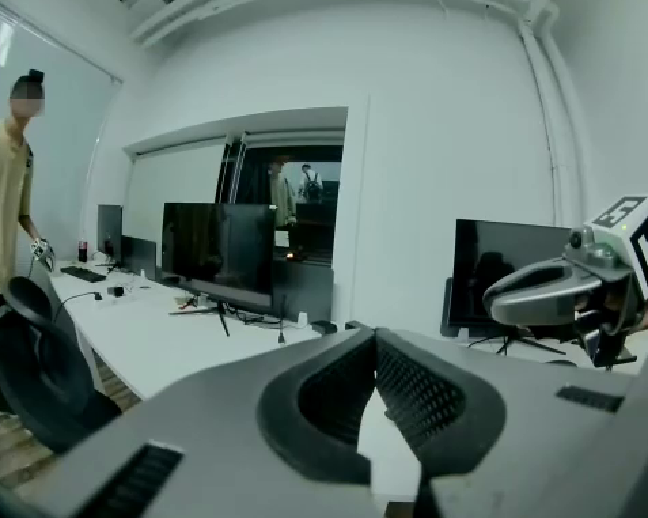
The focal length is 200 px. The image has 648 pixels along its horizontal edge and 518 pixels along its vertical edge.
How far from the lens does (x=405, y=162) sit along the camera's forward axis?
0.798 m

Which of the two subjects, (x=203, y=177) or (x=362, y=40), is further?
(x=203, y=177)

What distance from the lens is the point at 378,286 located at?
0.868 metres

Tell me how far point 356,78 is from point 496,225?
3.290 ft

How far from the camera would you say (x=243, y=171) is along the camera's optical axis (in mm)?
1276

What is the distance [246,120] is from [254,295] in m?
1.008

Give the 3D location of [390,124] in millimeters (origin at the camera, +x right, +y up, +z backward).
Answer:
(294, 634, -803)

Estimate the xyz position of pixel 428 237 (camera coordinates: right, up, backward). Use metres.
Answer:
(0.440, 0.086, -0.791)

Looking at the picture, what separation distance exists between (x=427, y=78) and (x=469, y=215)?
0.770m

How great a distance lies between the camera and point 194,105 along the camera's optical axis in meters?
1.152

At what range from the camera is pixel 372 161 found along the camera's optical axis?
2.755 ft

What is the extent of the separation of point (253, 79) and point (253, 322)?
137.4 cm

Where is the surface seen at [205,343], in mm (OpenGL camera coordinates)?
(-395, -281, -650)

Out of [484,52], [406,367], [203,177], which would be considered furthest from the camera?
[203,177]

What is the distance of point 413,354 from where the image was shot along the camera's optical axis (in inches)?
3.16

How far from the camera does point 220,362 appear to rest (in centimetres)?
56.4

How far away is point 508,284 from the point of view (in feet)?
0.514

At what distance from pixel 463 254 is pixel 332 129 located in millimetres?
968

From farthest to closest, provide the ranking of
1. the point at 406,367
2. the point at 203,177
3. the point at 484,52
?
the point at 203,177 → the point at 484,52 → the point at 406,367

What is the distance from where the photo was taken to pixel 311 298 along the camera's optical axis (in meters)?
0.848

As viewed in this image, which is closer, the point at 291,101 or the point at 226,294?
the point at 226,294

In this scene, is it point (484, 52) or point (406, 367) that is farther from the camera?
point (484, 52)

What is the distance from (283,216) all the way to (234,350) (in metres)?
0.827
